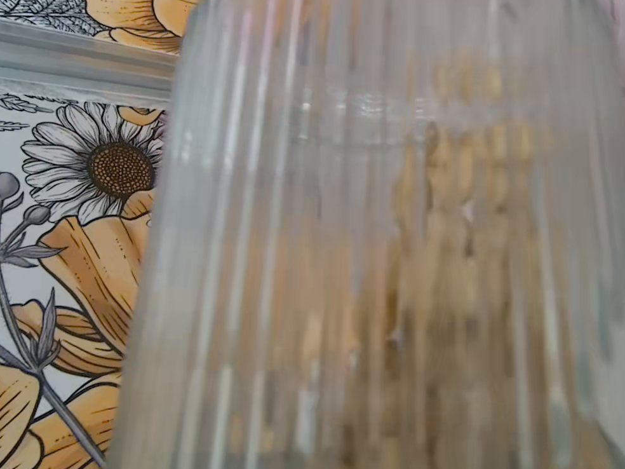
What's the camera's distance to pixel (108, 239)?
39 centimetres.
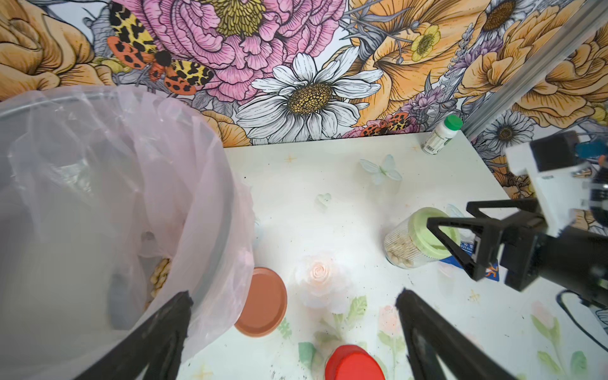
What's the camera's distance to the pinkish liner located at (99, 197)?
26 centimetres.
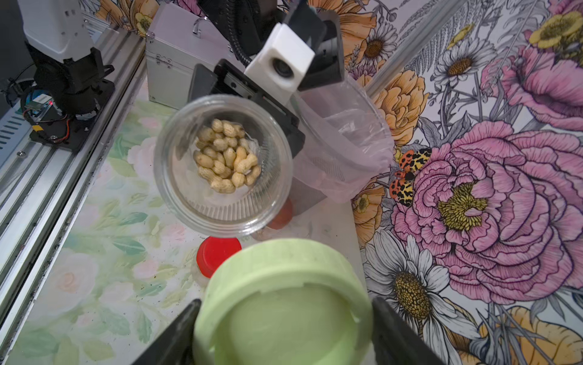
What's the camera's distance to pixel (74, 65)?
34 centimetres.
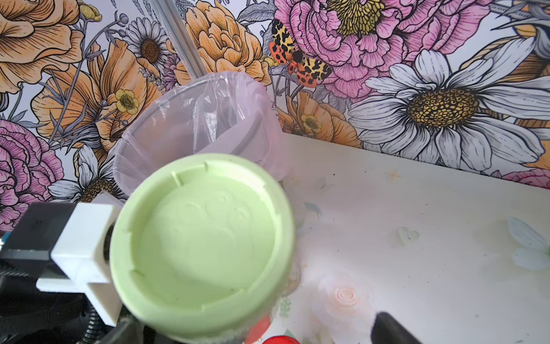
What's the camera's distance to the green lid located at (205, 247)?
11 centimetres.
